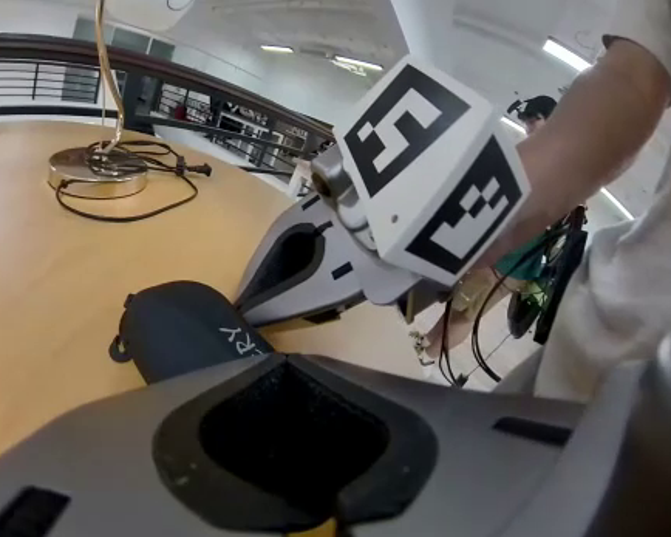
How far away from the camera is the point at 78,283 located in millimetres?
113

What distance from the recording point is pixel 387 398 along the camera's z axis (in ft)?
0.225

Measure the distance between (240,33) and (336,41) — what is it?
8.332 ft

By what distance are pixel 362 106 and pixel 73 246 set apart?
10.25 inches

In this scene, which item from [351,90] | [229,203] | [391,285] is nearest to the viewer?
[391,285]

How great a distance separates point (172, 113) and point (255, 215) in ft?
18.905

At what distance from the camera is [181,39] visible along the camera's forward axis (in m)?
3.124

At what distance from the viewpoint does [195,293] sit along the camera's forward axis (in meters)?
0.124

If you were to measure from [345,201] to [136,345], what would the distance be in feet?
0.460

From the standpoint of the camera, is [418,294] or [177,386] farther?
[418,294]

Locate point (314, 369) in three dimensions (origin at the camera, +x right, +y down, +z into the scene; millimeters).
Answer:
(-8, 44, 100)

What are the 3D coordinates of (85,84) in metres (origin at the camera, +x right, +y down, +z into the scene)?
(-4.589, -3.537, 1.984)

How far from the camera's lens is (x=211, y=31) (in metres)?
3.346

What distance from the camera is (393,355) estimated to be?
26.8cm

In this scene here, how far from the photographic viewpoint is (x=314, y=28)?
343.5 centimetres

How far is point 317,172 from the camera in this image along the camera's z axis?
0.406 ft

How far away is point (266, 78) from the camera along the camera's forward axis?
4.648 meters

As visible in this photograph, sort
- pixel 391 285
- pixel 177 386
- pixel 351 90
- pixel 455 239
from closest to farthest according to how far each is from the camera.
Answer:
pixel 177 386, pixel 455 239, pixel 391 285, pixel 351 90

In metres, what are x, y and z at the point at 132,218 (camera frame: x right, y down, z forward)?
(-0.229, -0.053, 0.197)

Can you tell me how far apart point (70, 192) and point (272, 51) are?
673.6 cm

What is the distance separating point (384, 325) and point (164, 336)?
0.257 metres

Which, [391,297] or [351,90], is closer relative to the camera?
[391,297]

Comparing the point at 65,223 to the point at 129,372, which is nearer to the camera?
the point at 129,372
